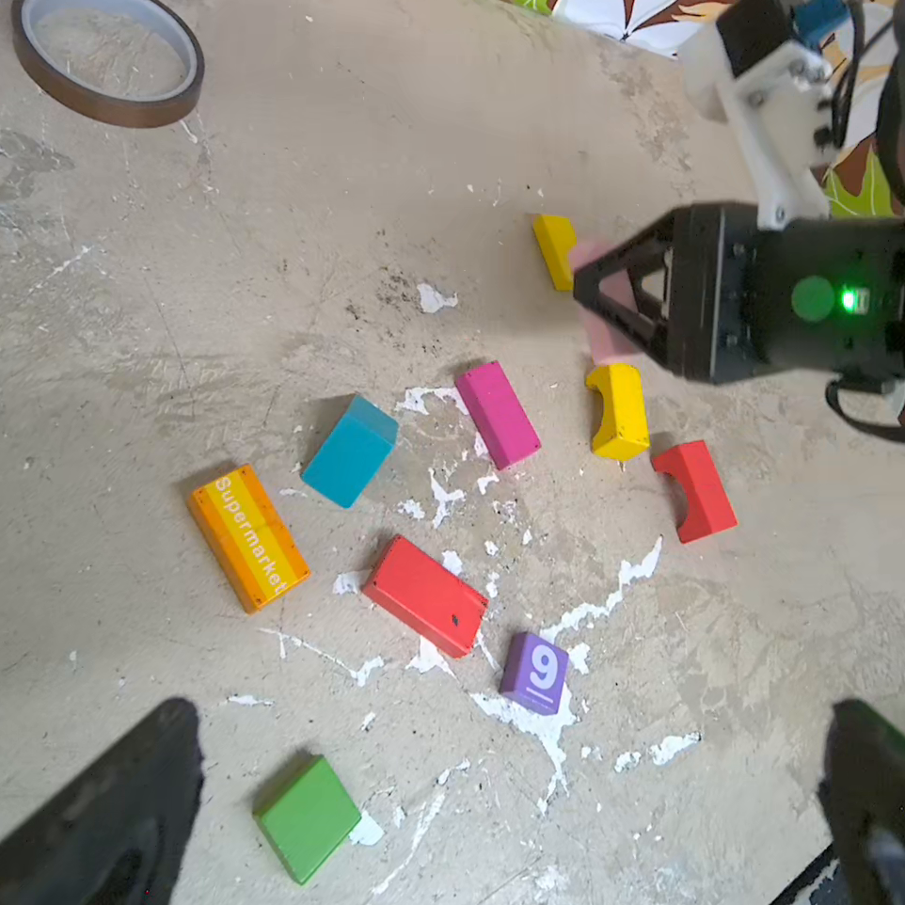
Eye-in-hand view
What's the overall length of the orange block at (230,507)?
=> Approximately 2.2 inches
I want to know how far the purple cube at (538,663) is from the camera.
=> Approximately 13.1 inches
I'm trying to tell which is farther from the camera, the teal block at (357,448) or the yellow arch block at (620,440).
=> The yellow arch block
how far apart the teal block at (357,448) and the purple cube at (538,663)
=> Approximately 5.6 inches
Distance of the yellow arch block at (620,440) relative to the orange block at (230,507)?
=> Approximately 9.4 inches
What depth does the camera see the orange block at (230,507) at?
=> Approximately 11.3 inches
